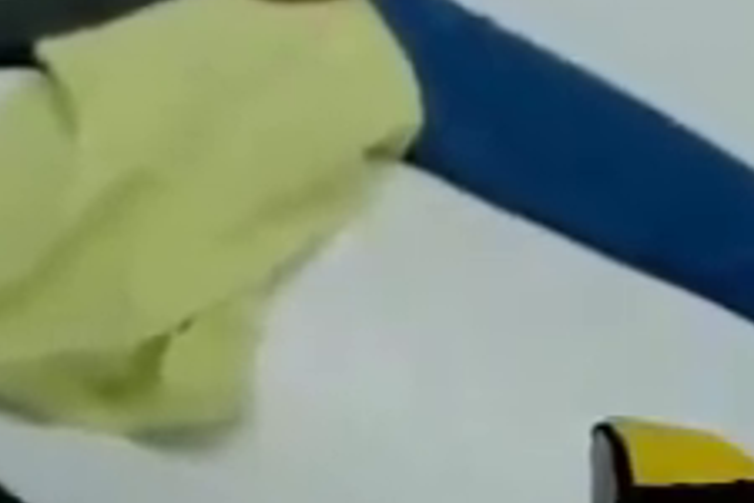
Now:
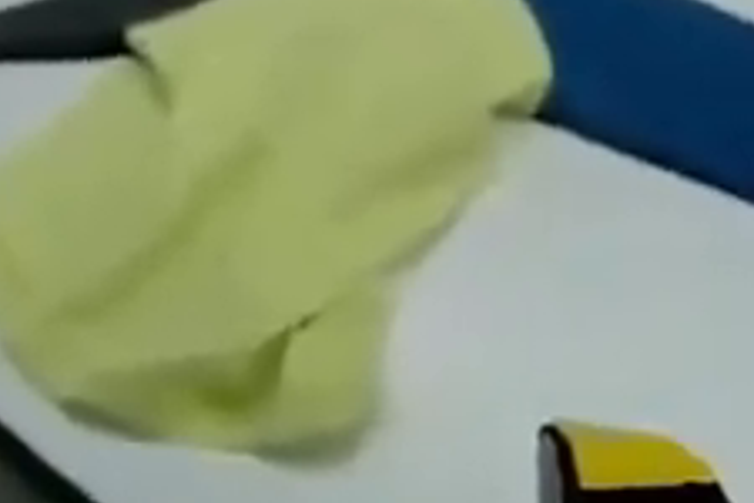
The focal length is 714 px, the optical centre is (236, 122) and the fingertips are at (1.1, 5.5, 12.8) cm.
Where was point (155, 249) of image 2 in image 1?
[53, 257]
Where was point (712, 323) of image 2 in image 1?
[552, 354]
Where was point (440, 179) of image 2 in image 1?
[313, 210]
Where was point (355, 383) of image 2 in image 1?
[225, 385]
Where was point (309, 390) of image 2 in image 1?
[184, 389]
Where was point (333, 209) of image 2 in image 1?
[215, 230]
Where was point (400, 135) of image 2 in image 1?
[279, 167]
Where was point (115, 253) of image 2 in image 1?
[14, 254]
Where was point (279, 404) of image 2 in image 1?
[159, 398]
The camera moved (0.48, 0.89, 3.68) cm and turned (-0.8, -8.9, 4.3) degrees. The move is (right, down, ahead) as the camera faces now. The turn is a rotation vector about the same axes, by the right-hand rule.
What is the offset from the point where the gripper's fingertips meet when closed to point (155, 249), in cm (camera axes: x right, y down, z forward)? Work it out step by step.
Same point in image 1: (53, 257)
Lens distortion: too large to triangulate
Estimated depth ≈ 36.1 cm
Right of the camera ≈ -4.1 cm
Down from the camera ≈ 6.6 cm
Offset = (right, down, depth) - fingertips = (-4.1, 6.6, 36.1) - (1.1, 5.5, 12.8) = (-5.2, 1.1, 23.3) cm
Would closing now pinch that exact spot? no
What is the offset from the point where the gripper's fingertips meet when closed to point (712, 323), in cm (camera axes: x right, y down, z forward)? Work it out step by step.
Same point in image 1: (552, 354)
Lens distortion: too large to triangulate
Estimated depth ≈ 22.9 cm
Right of the camera ≈ 18.9 cm
Down from the camera ≈ 8.0 cm
Offset = (right, down, depth) - fingertips = (18.9, 8.0, 22.9) - (1.1, 5.5, 12.8) = (17.8, 2.5, 10.1) cm
Would closing now pinch that exact spot? no
